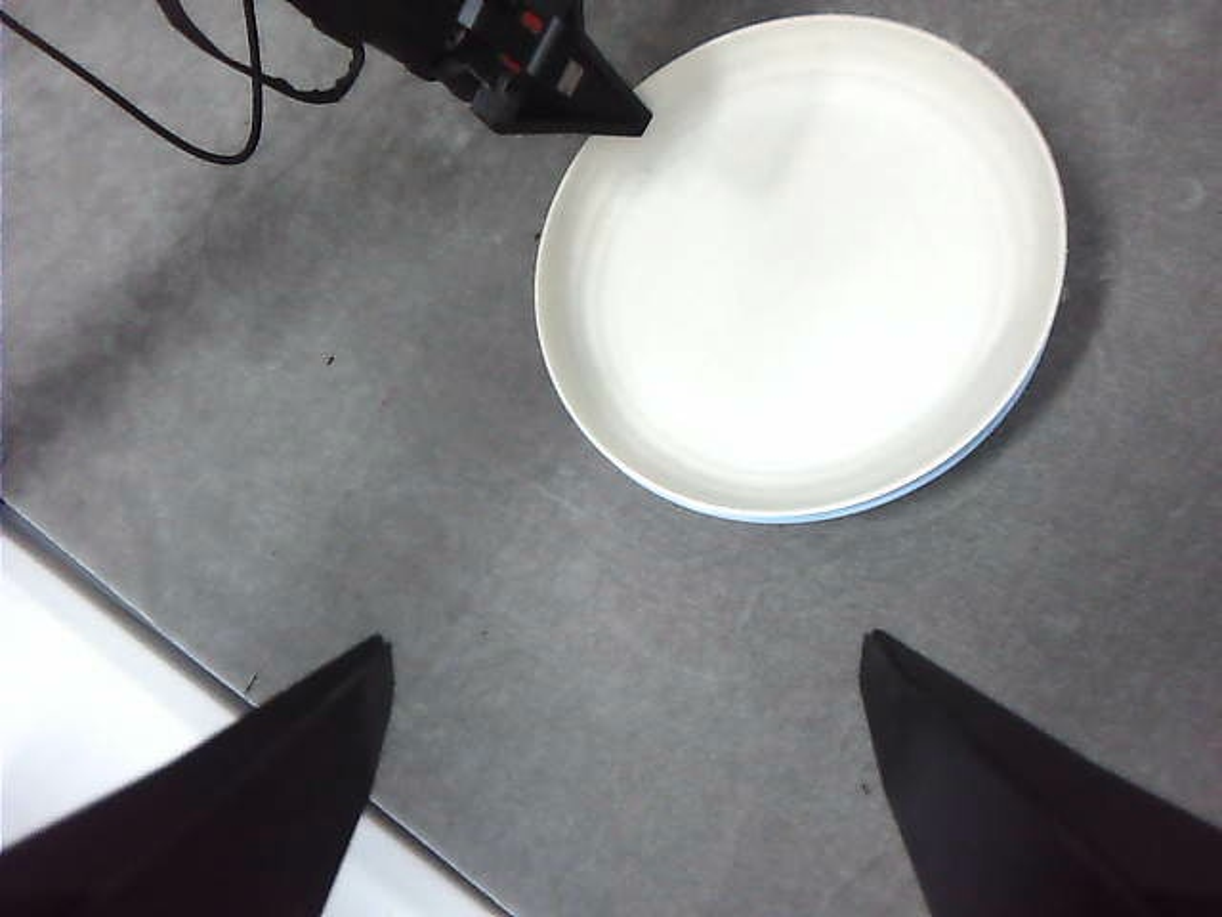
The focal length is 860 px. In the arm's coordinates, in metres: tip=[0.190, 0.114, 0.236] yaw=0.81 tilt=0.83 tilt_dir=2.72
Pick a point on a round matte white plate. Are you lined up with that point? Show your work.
Round matte white plate: pixel (799, 285)
Spot straight below the gripper: (823, 760)
Gap right in the image ≈ 0.007 m (measured in the arm's xy plane; from this camera angle, the point appears left of the landing spot)
Gap up in the image ≈ 0.187 m
Image right, in the arm's axes = (cos(yaw), sin(yaw)) = (cos(0.81), sin(0.81)) = (0.689, 0.724)
Image up, in the arm's axes = (-sin(yaw), cos(yaw)) = (-0.724, 0.689)
Move = gap right * image right + gap up * image up = 0.007 * (0.689, 0.724) + 0.187 * (-0.724, 0.689) = (-0.131, 0.134) m
Target = tip + move = (0.190, 0.114) + (-0.131, 0.134) = (0.059, 0.248) m
Distance to move = sqrt((-0.131)^2 + 0.134^2) = 0.187 m
Lined up (within 0.02 m)? 0.187 >= 0.02, so no
